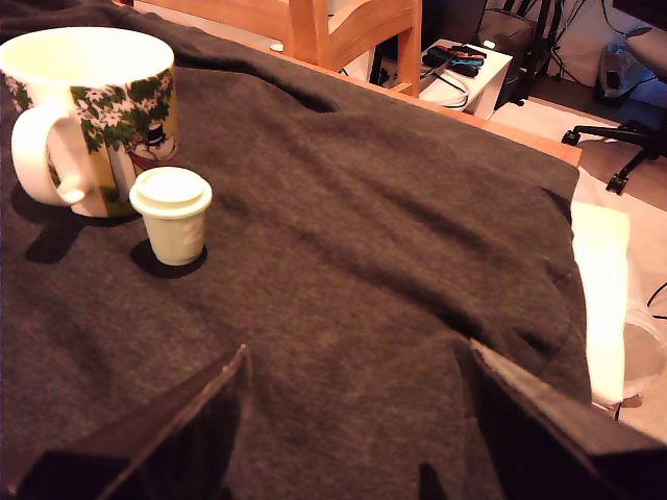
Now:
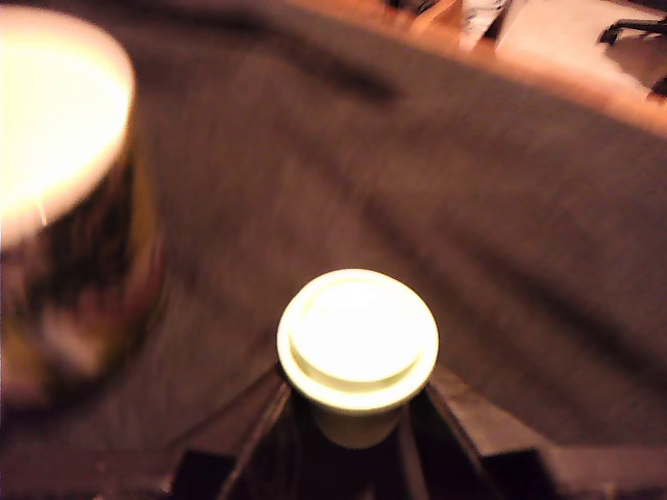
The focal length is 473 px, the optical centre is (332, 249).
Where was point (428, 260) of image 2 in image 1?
[342, 169]
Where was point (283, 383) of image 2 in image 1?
on the gripper
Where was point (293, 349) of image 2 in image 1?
moved
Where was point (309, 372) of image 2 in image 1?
moved
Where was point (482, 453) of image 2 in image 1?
on the gripper
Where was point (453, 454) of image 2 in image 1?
on the gripper
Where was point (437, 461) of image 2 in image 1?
on the gripper
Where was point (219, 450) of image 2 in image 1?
on the gripper
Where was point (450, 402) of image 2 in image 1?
on the gripper
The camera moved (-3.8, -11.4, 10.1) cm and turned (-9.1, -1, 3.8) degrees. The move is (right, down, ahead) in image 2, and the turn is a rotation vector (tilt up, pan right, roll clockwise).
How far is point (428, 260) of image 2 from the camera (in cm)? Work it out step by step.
Match in image 1: (342, 169)
Lens distortion: small
With the camera's turn undone = (342, 169) rotated by (9.1, 1, -3.8) degrees = (343, 88)
Shift in y = 88 − 260 = -172 px
Pixels from centre = 88 − 249 = -161 px
Depth = (focal length × move down − pixels from centre × move ahead) / shift = (473 × (-11.4) − (-161) × 10.1) / (-172) = (-5392.2 − (-1626.1)) / (-172) = -3766.1 / (-172) = 21.9 cm
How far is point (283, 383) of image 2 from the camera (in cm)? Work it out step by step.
Match in image 1: it moves with the camera, so can't triangulate
Estimated depth ≈ 10.5 cm
